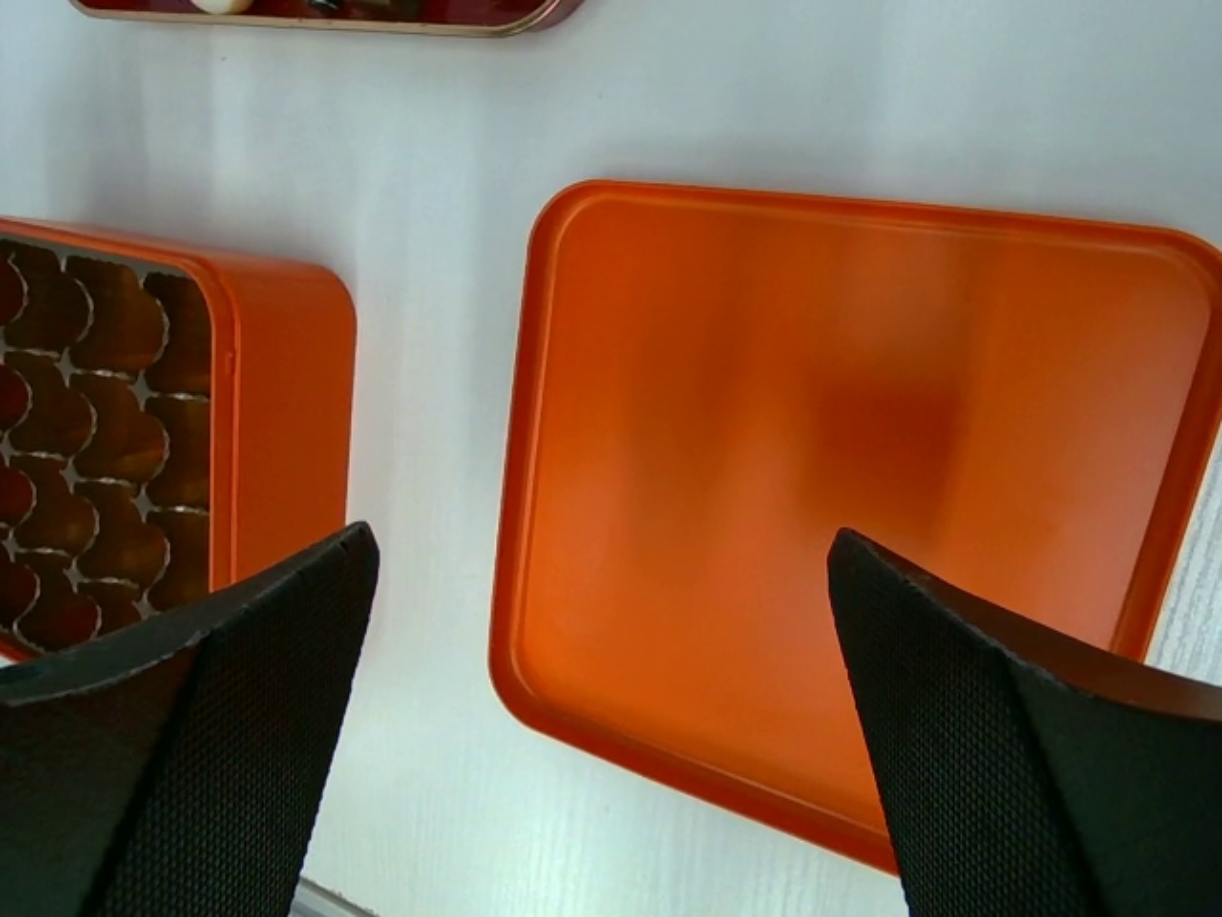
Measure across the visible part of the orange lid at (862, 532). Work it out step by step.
Physical span ~ 19.4 cm
Edge pixels: (504, 498), (1173, 562)
Apparent span = sqrt((1173 - 504)**2 + (562 - 498)**2) = 672 px
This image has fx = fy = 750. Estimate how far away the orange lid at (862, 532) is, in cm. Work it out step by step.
Depth = focal length * physical span / apparent span = 750 * 19.4 / 672 = 21.7 cm
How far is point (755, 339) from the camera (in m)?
0.218
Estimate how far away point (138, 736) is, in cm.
7.6
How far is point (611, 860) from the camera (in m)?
0.272
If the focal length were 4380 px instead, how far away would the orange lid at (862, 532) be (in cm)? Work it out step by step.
Depth = focal length * physical span / apparent span = 4380 * 19.4 / 672 = 126.4 cm
